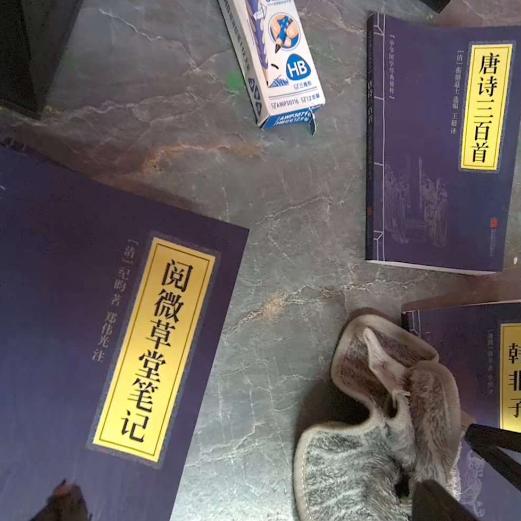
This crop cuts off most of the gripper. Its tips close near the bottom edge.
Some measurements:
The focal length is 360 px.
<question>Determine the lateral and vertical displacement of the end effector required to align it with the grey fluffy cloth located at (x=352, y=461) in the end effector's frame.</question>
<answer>right by 7.2cm, then down by 12.2cm</answer>
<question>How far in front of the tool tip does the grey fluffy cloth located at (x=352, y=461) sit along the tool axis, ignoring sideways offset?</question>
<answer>11.4cm</answer>
